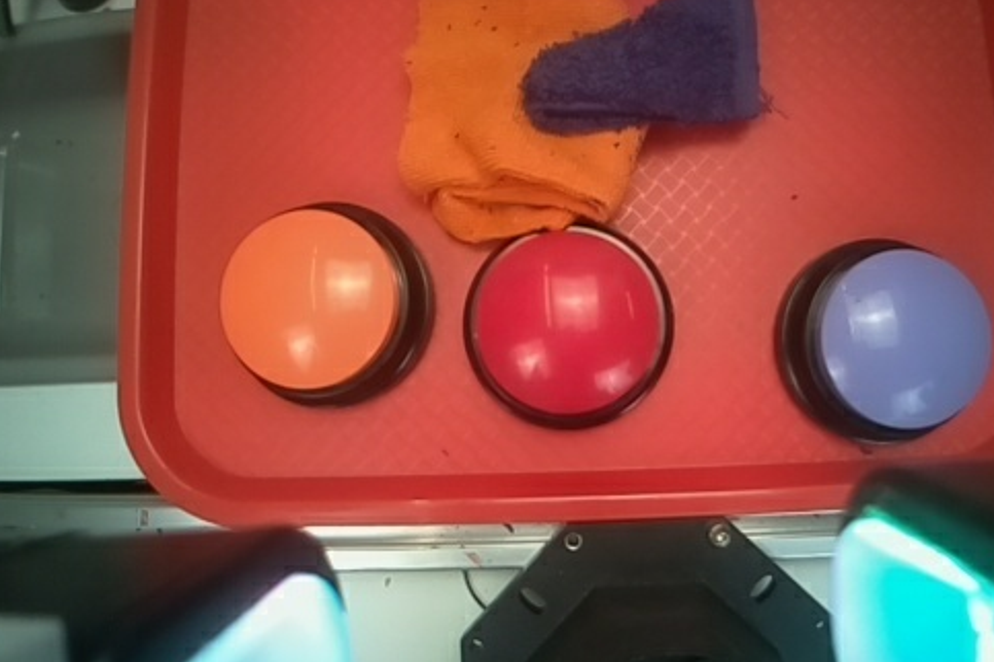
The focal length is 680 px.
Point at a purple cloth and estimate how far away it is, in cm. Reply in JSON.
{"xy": [659, 60], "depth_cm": 28.4}
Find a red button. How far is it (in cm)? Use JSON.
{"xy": [564, 327], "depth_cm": 28.0}
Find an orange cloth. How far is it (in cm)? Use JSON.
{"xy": [490, 128], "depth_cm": 28.9}
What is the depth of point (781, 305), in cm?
30.9
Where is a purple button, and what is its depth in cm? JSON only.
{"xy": [902, 340], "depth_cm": 27.9}
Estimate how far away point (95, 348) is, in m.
0.308
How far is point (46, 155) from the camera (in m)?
0.316
